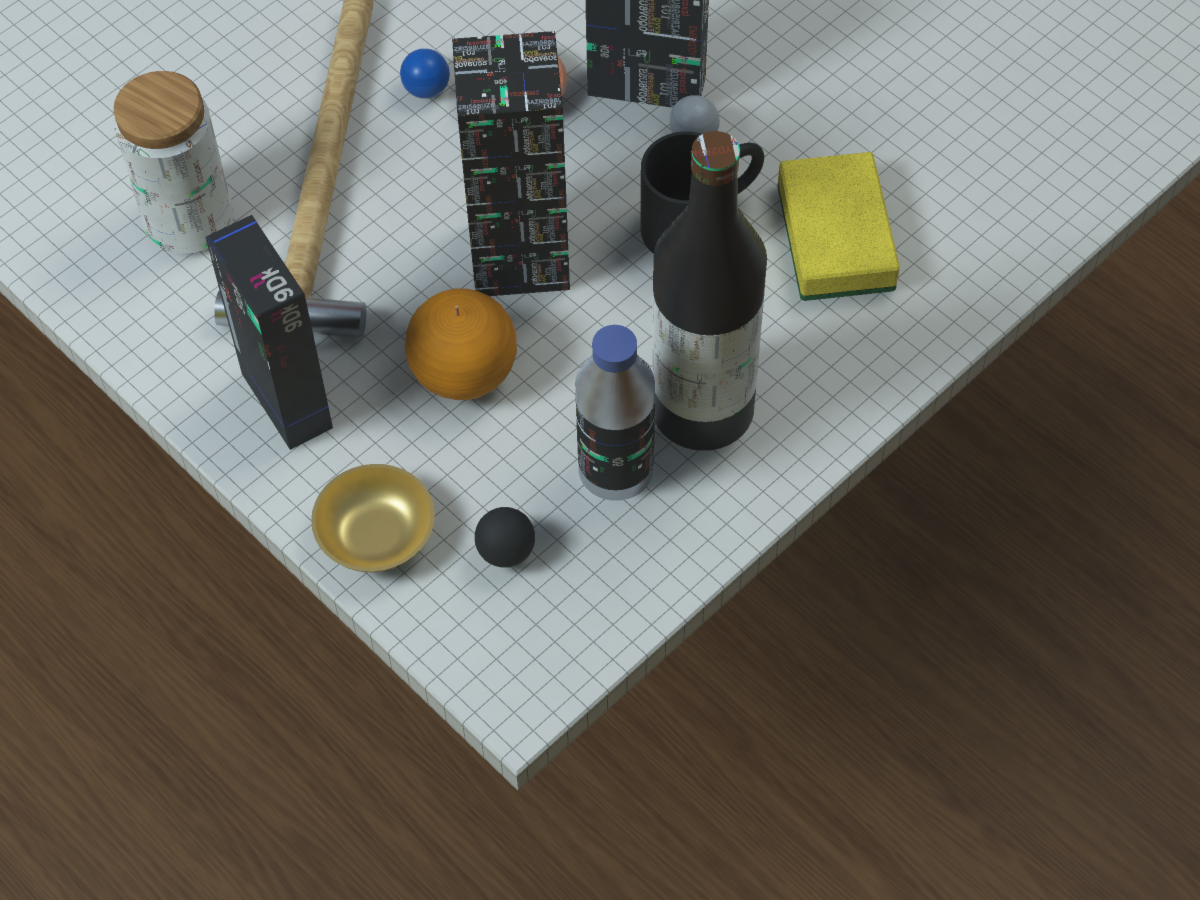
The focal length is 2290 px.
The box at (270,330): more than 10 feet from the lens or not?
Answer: No
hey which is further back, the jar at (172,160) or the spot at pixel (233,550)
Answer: The spot at pixel (233,550)
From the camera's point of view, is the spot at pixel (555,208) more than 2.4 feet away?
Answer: Yes
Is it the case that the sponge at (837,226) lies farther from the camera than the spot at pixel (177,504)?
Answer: No
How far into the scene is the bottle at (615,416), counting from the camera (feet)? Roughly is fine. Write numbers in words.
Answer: Five feet
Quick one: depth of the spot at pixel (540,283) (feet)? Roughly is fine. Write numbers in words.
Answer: Six feet
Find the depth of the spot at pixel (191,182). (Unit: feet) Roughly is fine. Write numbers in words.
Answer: Six feet
